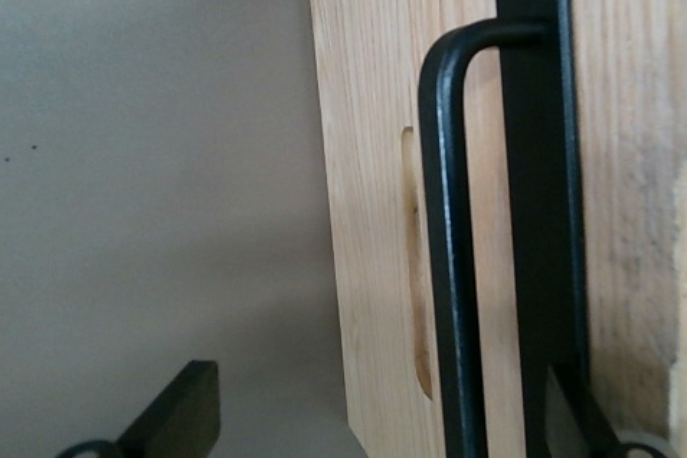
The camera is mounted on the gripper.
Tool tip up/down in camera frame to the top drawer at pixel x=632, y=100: up
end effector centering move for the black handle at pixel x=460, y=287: 21 mm right, 28 mm up
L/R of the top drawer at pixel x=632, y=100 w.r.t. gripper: right
